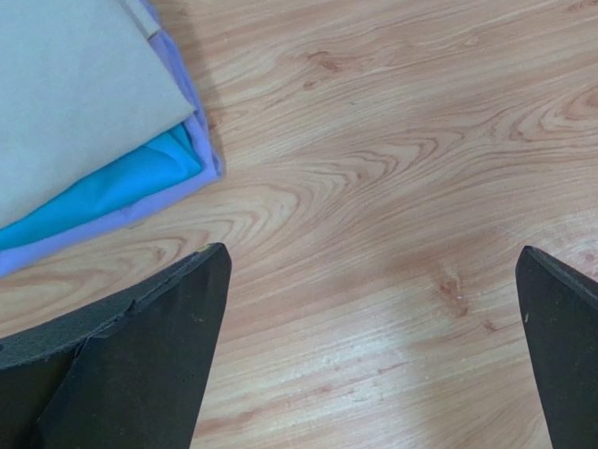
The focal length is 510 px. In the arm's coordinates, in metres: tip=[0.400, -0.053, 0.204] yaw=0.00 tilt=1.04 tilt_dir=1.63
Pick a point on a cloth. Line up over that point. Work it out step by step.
Cloth: at (12, 68)
Spot straight below the gripper: (403, 274)
Gap right in the picture ≈ -0.211 m
Gap up in the picture ≈ 0.108 m
Picture right, in the arm's axes = (cos(yaw), sin(yaw)) = (cos(0.00), sin(0.00)) = (1.000, 0.000)
Picture up, in the arm's axes = (-sin(yaw), cos(yaw)) = (0.000, 1.000)
Move = gap right * picture right + gap up * picture up = -0.211 * (1.000, 0.000) + 0.108 * (0.000, 1.000) = (-0.211, 0.108) m
Goal = tip + move = (0.400, -0.053) + (-0.211, 0.108) = (0.189, 0.055) m
Length of the move = sqrt((-0.211)^2 + 0.108^2) = 0.237 m
Lined up before the move (within 0.02 m)? 0.237 >= 0.02, so no
